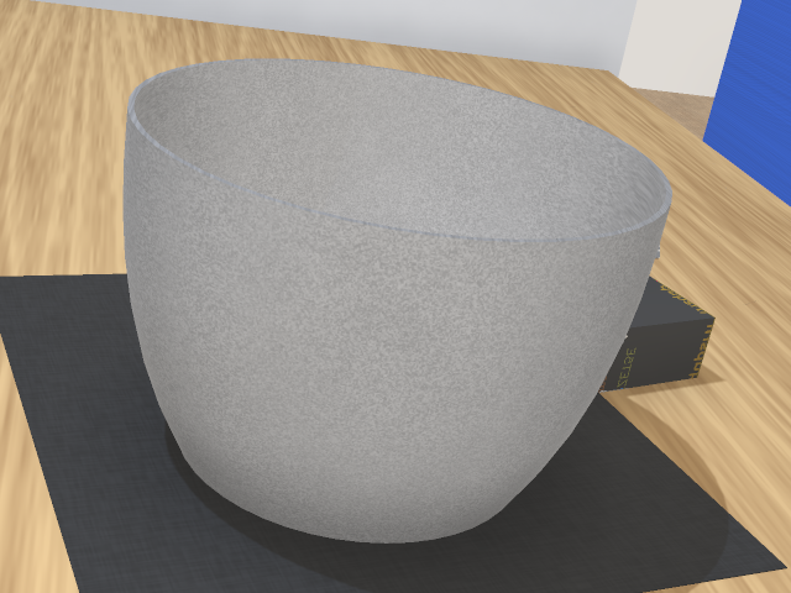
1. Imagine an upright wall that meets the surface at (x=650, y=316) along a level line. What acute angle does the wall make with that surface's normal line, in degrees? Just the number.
0
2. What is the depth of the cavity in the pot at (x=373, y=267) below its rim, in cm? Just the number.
12
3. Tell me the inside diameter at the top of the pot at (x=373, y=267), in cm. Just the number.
18
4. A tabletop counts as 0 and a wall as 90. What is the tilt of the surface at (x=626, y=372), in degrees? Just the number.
90
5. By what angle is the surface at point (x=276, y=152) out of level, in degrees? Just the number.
84
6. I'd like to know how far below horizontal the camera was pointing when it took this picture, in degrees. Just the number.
24
